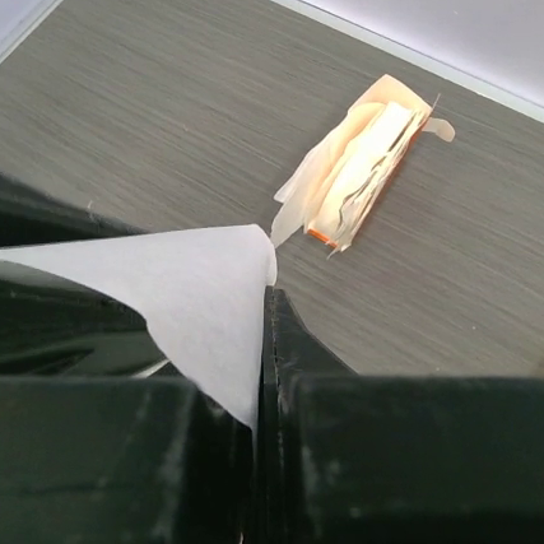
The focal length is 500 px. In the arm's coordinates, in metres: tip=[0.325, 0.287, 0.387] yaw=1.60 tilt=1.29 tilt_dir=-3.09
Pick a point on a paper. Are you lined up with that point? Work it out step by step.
Paper: pixel (333, 190)
Going straight down, the gripper lands at: (293, 408)
Gap right in the image ≈ 0.043 m
Gap up in the image ≈ 0.195 m
Image right, in the arm's axes = (cos(yaw), sin(yaw)) = (cos(1.60), sin(1.60)) = (-0.029, 1.000)
Image up, in the arm's axes = (-sin(yaw), cos(yaw)) = (-1.000, -0.029)
Move = gap right * image right + gap up * image up = 0.043 * (-0.029, 1.000) + 0.195 * (-1.000, -0.029) = (-0.196, 0.037) m
New position = tip + move = (0.325, 0.287) + (-0.196, 0.037) = (0.129, 0.324) m
Length of the move = sqrt((-0.196)^2 + 0.037^2) = 0.199 m
Lined up (within 0.02 m)? 0.199 >= 0.02, so no
